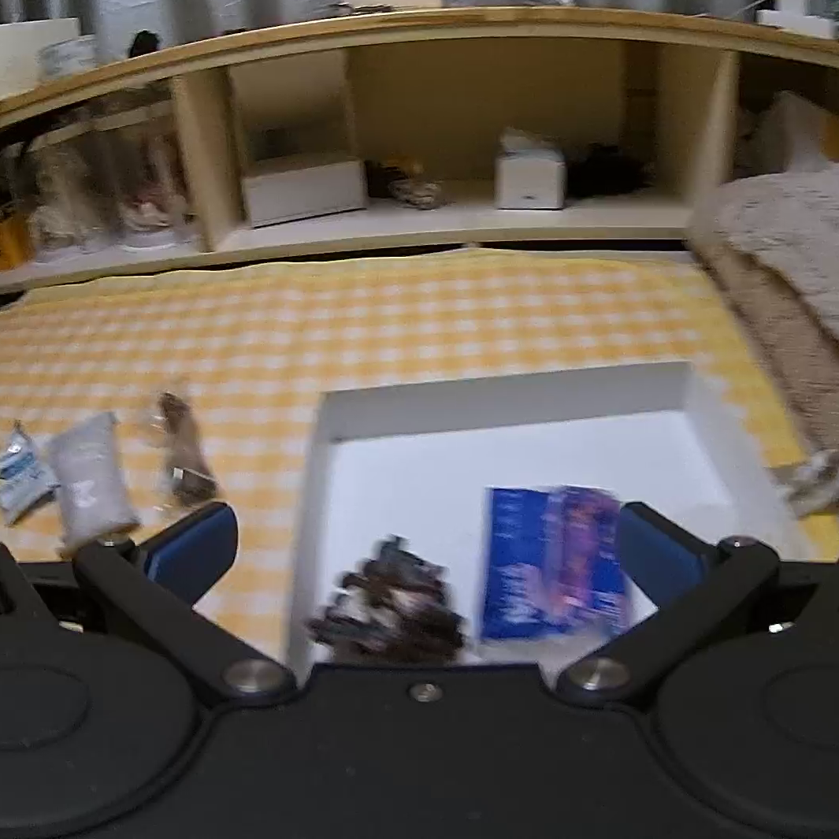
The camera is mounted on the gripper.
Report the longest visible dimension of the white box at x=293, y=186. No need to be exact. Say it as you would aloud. eighteen centimetres
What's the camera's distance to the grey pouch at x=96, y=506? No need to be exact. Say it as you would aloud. forty-one centimetres
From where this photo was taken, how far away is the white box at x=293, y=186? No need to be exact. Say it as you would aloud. eighty centimetres
